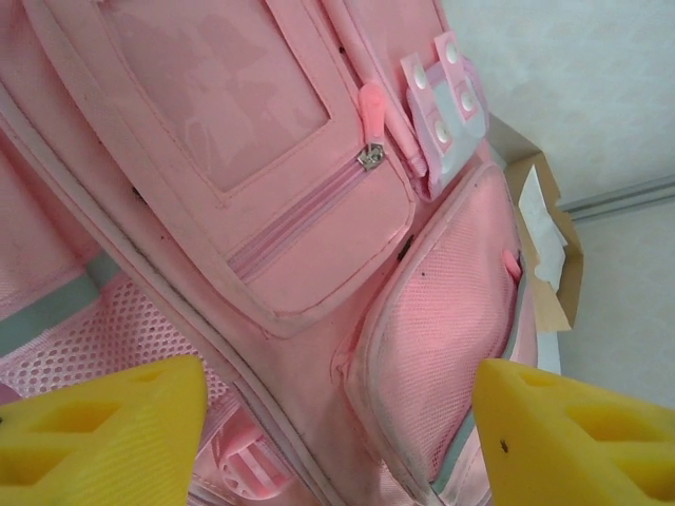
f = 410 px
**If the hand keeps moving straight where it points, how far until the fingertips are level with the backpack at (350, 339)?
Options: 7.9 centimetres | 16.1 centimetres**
7.9 centimetres

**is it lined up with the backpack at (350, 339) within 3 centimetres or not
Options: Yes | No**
No

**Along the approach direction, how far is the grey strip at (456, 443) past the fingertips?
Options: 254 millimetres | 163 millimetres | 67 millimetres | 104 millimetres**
67 millimetres

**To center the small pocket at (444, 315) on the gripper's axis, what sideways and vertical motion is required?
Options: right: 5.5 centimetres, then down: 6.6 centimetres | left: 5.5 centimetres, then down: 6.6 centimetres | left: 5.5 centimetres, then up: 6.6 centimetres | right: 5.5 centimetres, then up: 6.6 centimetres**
right: 5.5 centimetres, then down: 6.6 centimetres

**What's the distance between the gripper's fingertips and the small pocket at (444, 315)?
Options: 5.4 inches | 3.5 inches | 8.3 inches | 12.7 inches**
5.4 inches

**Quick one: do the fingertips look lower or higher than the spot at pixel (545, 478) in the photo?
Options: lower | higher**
higher

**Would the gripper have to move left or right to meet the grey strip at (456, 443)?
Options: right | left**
right

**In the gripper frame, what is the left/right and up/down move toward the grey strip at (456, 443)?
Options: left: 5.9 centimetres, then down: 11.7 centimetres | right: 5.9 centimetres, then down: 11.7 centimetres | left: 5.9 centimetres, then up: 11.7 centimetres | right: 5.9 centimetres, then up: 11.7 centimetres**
right: 5.9 centimetres, then down: 11.7 centimetres

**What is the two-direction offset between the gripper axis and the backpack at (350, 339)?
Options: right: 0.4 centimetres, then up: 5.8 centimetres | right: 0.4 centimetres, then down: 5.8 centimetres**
right: 0.4 centimetres, then down: 5.8 centimetres

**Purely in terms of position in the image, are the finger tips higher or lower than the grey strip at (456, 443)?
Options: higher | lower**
higher

